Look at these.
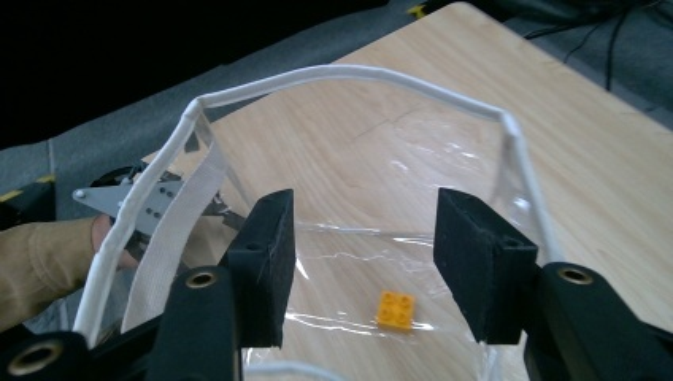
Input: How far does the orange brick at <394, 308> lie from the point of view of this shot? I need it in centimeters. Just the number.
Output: 32.2
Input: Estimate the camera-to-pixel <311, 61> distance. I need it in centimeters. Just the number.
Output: 153.2
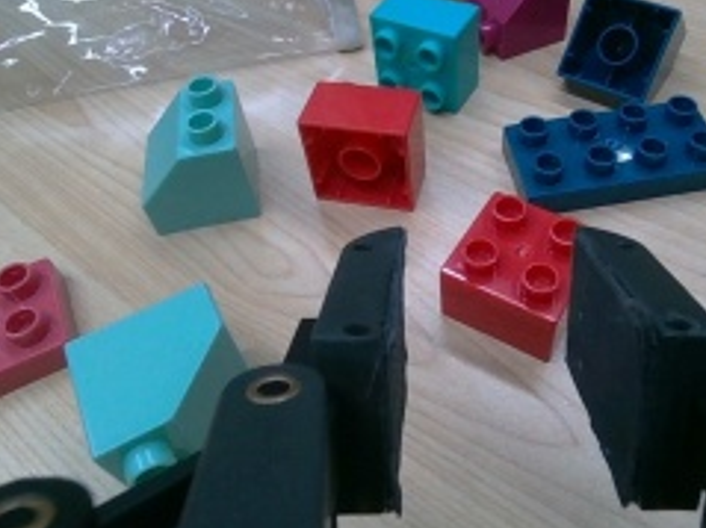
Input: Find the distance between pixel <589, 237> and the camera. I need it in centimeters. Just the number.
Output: 9.1
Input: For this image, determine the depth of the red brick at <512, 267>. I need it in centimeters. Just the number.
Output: 15.6
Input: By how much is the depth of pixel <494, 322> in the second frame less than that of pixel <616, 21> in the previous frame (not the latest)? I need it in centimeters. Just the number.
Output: 125.3
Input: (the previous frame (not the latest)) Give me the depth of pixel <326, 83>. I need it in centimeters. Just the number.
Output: 52.3
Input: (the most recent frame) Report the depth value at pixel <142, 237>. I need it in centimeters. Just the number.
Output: 20.2
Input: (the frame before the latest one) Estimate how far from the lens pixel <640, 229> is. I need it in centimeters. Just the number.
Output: 35.1
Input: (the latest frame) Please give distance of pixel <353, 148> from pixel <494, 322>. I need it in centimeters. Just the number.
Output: 6.4
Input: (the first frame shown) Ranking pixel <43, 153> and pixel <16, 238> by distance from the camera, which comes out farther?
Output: pixel <43, 153>
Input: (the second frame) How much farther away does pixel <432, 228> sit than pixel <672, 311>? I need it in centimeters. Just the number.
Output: 11.9
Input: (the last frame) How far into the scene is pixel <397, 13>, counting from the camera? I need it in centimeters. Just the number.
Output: 20.5
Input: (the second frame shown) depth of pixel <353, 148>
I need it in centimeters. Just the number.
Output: 18.3
